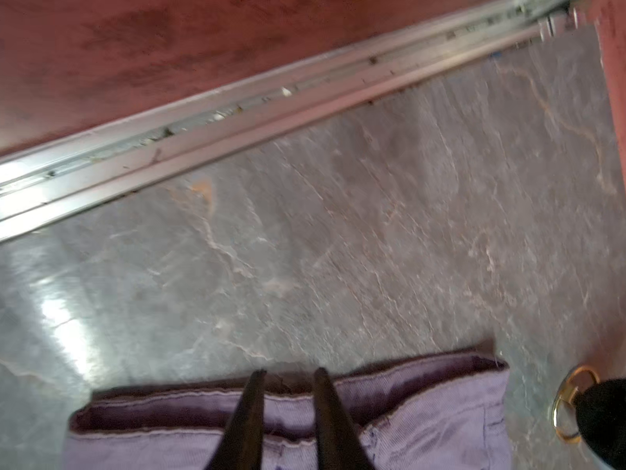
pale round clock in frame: no
